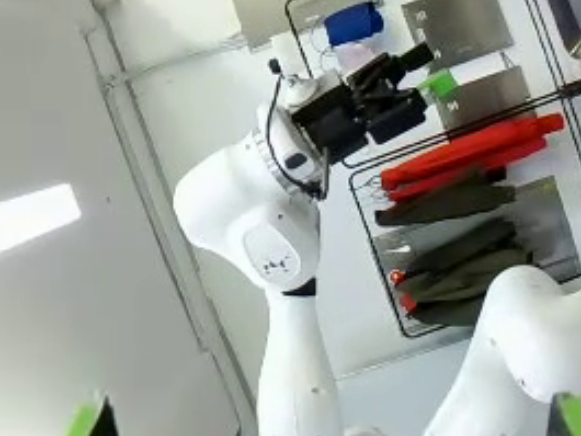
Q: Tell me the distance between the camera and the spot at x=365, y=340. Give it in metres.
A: 4.72 meters
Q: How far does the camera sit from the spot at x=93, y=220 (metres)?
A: 3.46 meters
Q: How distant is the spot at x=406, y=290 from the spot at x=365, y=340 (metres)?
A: 0.40 meters
